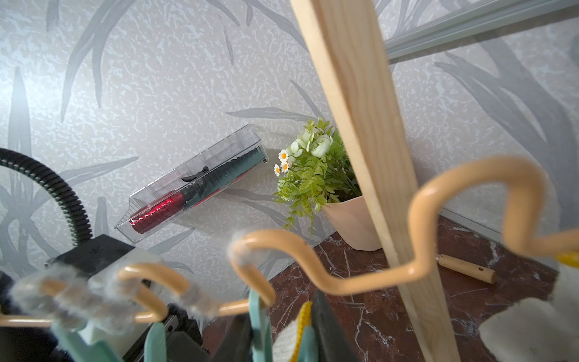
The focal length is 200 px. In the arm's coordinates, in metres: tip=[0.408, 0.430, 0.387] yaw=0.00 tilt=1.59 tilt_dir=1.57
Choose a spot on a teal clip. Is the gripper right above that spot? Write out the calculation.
Teal clip: at (260, 326)
Spot straight below the gripper: (284, 298)
Offset right in the image ~ -0.002 m
Offset up in the image ~ -0.019 m
Image right, in the arm's axes = (cos(yaw), sin(yaw)) = (cos(0.00), sin(0.00)) = (1.000, 0.000)
Image up, in the arm's axes = (-sin(yaw), cos(yaw)) = (0.000, 1.000)
Move = offset right * image right + offset up * image up = -0.002 * (1.000, 0.000) + (-0.019) * (0.000, 1.000) = (-0.002, -0.019) m
Goal = tip + move = (0.408, 0.430) + (-0.002, -0.019) = (0.406, 0.411) m
Distance to move = sqrt((-0.002)**2 + (-0.019)**2) = 0.019 m
Lined up (within 0.02 m)? 0.019 < 0.02, so yes
